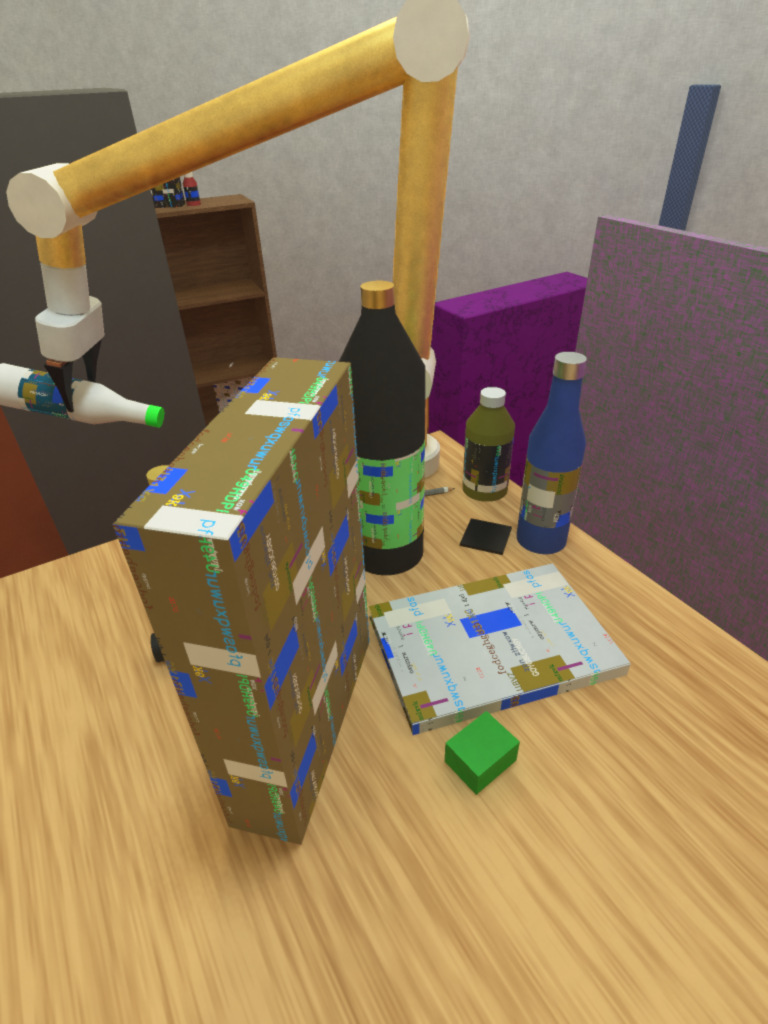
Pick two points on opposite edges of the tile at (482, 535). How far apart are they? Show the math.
Physical size ≈ 5.2 cm
Endpoints: (465, 531), (507, 541)
Size in the image = sqrt((507 - 465)^2 + (541 - 531)^2) = 43 px
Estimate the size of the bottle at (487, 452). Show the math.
Physical size ≈ 14.9 cm
Endpoints: (484, 501), (493, 387)
Size in the image = sqrt((493 - 484)^2 + (501 - 387)^2) = 114 px
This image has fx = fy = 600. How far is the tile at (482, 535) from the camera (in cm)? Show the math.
Depth = focal length * physical size / size in the image = 600 * 5.2 / 43 = 72.6 cm
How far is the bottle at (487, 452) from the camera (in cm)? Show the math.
Depth = focal length * physical size / size in the image = 600 * 14.9 / 114 = 78.4 cm
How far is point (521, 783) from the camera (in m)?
0.488
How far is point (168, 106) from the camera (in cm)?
283.1
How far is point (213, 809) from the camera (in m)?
0.478
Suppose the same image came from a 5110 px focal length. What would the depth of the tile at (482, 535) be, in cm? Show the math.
Depth = focal length * physical size / size in the image = 5110 * 5.2 / 43 = 618.0 cm
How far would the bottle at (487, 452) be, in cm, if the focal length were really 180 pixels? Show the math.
Depth = focal length * physical size / size in the image = 180 * 14.9 / 114 = 23.5 cm
